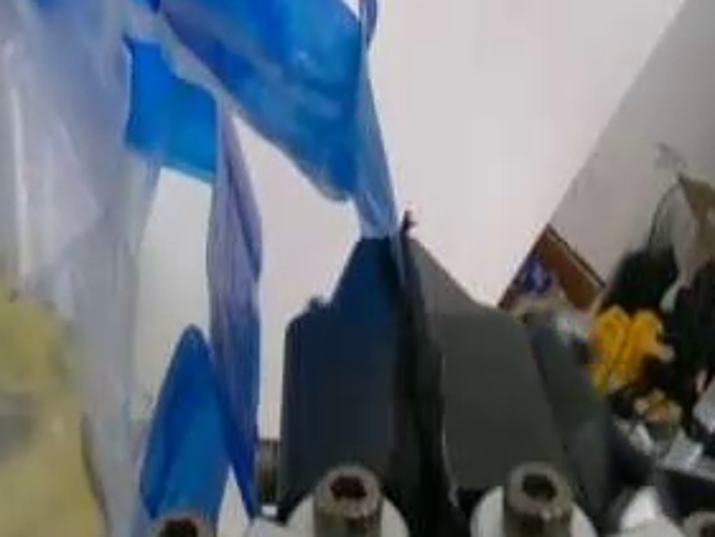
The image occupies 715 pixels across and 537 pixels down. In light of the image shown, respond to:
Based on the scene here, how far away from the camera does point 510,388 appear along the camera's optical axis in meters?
0.109

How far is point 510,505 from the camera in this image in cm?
8.6

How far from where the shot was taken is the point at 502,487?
94 millimetres

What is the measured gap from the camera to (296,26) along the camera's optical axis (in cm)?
12.6

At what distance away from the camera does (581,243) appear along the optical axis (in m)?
4.380

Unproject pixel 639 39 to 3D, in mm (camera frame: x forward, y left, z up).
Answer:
(610, -204, 124)

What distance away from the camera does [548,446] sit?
10.1 centimetres

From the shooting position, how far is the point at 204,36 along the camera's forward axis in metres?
0.128

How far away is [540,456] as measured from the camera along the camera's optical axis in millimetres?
99

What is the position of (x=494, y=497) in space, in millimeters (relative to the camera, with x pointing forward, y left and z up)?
(92, -15, -19)

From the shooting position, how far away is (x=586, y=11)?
0.541m

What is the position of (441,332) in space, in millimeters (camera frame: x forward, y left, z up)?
(115, -11, -7)
